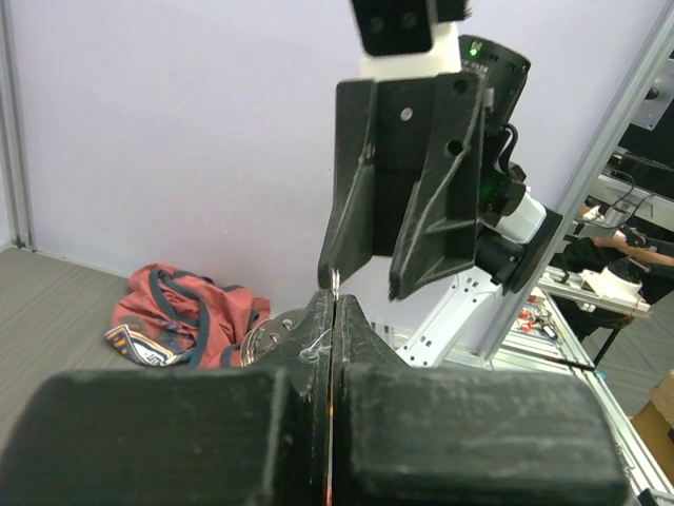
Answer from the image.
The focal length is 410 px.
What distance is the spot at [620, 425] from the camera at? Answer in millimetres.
817 millimeters
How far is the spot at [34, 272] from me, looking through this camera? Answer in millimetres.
775 millimeters
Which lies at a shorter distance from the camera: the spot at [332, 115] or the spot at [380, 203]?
the spot at [380, 203]
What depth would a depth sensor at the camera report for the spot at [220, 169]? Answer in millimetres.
767 millimeters
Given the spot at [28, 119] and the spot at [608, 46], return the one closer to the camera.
the spot at [608, 46]
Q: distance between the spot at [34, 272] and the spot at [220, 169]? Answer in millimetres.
408 millimeters
